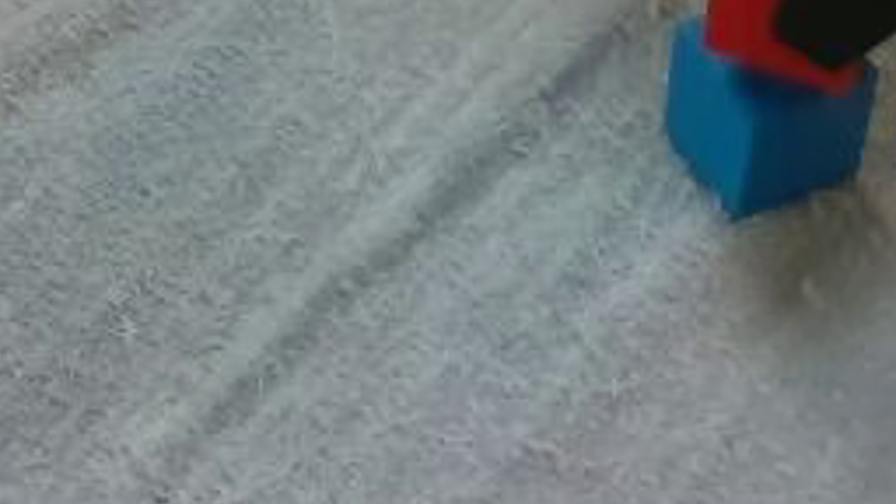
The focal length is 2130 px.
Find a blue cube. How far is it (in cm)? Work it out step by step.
Position in the image: (764, 141)
Opposite edges: (670, 104), (858, 158)
Size in pixels = √((858 - 670)² + (158 - 104)²) = 196 px
Real size ≈ 5.4 cm
Depth = focal length × real size / size in pixels = 2130 × 5.4 / 196 = 58.7 cm
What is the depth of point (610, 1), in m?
0.64
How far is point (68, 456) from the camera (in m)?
0.52
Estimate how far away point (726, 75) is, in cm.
55.9
